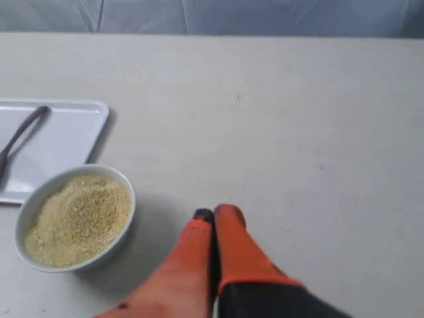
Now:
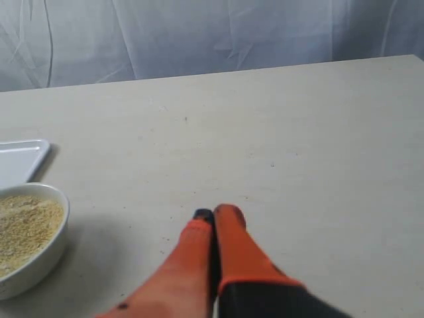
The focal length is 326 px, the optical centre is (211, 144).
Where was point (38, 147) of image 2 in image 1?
[97, 111]
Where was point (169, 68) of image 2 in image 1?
[223, 21]
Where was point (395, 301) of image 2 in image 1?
out of view
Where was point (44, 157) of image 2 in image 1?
[104, 124]
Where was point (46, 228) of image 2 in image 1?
[114, 210]
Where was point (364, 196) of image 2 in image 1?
[407, 218]
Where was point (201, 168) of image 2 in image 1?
[250, 159]
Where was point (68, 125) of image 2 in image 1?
[124, 87]
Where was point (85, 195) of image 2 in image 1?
[142, 171]
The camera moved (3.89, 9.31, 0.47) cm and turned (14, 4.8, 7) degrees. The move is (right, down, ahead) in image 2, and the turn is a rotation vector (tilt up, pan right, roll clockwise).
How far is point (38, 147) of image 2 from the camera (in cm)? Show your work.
Same point in image 1: (97, 111)
Lens distortion: small
With the camera's turn undone = (97, 111) rotated by (-14, -4.8, -7) degrees = (66, 208)
Shift in y = 208 - 147 = 61 px
Pixels from centre = 208 - 144 = 64 px
Depth = (focal length · move down - pixels from centre · move ahead) / shift = (326 · 9.31 - 64 · 0.47) / 61 = (3035.06 - 30.08) / 61 = 3004.98 / 61 = 49.3 cm
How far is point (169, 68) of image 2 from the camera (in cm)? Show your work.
Same point in image 1: (223, 21)
Lens distortion: small
With the camera's turn undone = (223, 21) rotated by (-14, -4.8, -7) degrees = (186, 107)
Shift in y = 107 - 68 = 39 px
Pixels from centre = 107 - 144 = -37 px
Depth = (focal length · move down - pixels from centre · move ahead) / shift = (326 · 9.31 - (-37) · 0.47) / 39 = (3035.06 - (-17.39)) / 39 = 3052.45 / 39 = 78.3 cm
